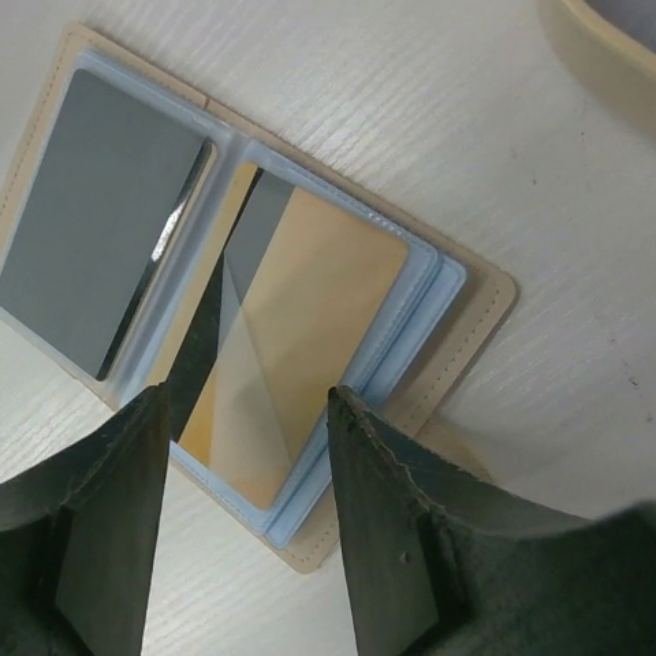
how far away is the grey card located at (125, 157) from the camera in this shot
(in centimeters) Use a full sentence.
Measured from the camera, the grey card located at (125, 157) is 18.4 cm away.
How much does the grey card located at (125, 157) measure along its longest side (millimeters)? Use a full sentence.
In real life, the grey card located at (125, 157) is about 85 mm long.
